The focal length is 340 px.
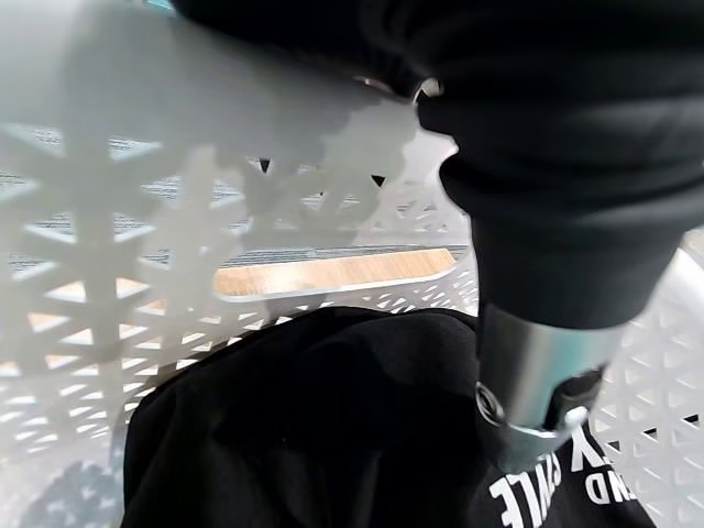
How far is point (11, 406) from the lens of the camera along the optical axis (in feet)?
0.419

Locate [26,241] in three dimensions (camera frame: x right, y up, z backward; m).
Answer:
(-0.091, 0.011, -0.093)

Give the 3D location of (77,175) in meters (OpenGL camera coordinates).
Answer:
(-0.071, 0.027, -0.086)

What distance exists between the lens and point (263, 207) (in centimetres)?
10.3

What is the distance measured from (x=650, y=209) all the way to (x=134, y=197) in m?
0.117

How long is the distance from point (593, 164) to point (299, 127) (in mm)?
68

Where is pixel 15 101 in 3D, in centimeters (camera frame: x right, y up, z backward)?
(-7.2, 3.8, -7.0)

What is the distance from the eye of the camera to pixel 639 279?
0.218ft

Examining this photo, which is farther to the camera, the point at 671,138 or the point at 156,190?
the point at 156,190

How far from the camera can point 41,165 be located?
0.267ft

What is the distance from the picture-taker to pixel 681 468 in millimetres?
184

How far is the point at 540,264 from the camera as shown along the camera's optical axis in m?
0.069

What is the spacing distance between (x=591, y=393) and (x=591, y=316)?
0.094ft

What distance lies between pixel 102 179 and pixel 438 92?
86 millimetres

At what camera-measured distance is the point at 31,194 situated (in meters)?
0.085

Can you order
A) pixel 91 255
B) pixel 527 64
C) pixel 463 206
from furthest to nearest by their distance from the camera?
pixel 91 255 > pixel 463 206 > pixel 527 64

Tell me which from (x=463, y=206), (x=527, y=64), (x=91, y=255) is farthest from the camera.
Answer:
(x=91, y=255)

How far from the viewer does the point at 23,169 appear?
0.263 ft

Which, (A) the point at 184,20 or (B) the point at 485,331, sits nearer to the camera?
(A) the point at 184,20

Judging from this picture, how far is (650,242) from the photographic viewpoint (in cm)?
6.0

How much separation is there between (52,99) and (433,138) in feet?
0.313

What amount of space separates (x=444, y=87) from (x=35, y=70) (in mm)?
82

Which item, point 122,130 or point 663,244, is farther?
point 122,130
